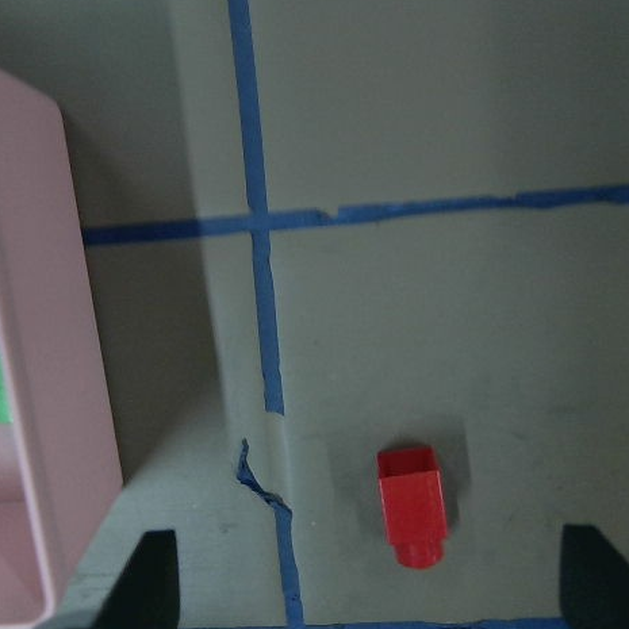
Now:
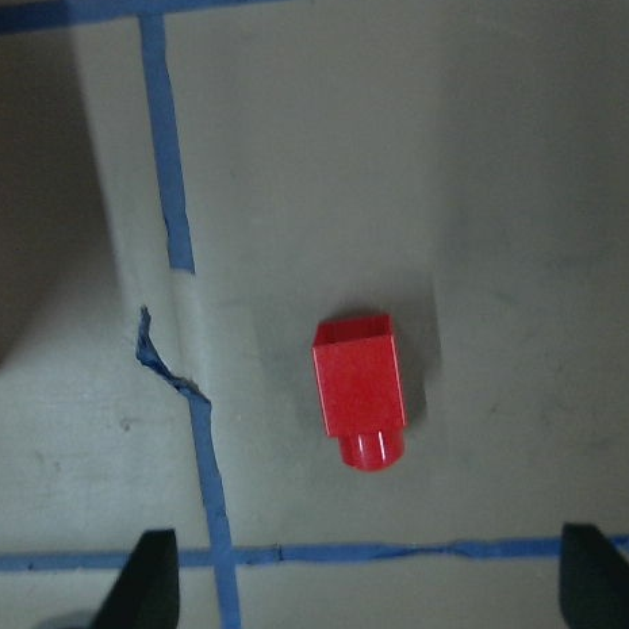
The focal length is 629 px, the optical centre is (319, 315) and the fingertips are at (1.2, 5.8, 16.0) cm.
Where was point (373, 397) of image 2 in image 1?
[423, 516]
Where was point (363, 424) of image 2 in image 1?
[414, 535]
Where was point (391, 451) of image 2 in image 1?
[435, 555]
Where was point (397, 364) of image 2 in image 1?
[441, 492]
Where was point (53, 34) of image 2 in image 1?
[187, 242]
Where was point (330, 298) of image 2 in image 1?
[386, 434]
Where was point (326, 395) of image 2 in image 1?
[388, 514]
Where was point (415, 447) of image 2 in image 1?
[450, 547]
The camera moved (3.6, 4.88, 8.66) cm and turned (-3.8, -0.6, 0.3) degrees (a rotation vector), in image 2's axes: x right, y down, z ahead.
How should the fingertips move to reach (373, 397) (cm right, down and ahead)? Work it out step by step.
In image 1: (423, 516)
Lens distortion: small
With the camera's turn undone = (423, 516) rotated by (3.8, 0.6, -0.3) degrees = (429, 471)
Parallax in y = 471 − 397 = 74 px
Pixels from centre = 471 − 315 = 156 px
Depth = (focal length × move down − pixels from centre × move ahead) / parallax = (629 × 4.88 − 156 × 8.66) / 74 = (3069.52 − 1350.96) / 74 = 1718.56 / 74 = 23.2 cm
Right of the camera = (x − centre x) × depth / focal length = (373 − 319) × 23.2 / 629 = 2.0 cm
Down from the camera = (y − centre y) × depth / focal length = (397 − 315) × 23.2 / 629 = 3.0 cm
From the fingertips = (right, down, depth) − fingertips = (2.0, 3.0, 23.2) − (1.2, 5.8, 16.0) = (0.8, -2.8, 7.2) cm
Between the fingers? no
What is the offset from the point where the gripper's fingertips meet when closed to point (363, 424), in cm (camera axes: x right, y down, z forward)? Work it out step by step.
In image 1: (414, 535)
Lens distortion: small
With the camera's turn undone = (414, 535) rotated by (3.8, 0.6, -0.3) degrees = (420, 489)
Parallax in y = 489 − 424 = 65 px
Pixels from centre = 489 − 315 = 174 px
Depth = (focal length × move down − pixels from centre × move ahead) / parallax = (629 × 4.88 − 174 × 8.66) / 65 = (3069.52 − 1506.84) / 65 = 1562.68 / 65 = 24.0 cm
Right of the camera = (x − centre x) × depth / focal length = (363 − 319) × 24.0 / 629 = 1.7 cm
Down from the camera = (y − centre y) × depth / focal length = (424 − 315) × 24.0 / 629 = 4.2 cm
From the fingertips = (right, down, depth) − fingertips = (1.7, 4.2, 24.0) − (1.2, 5.8, 16.0) = (0.5, -1.6, 8.0) cm
Between the fingers? no
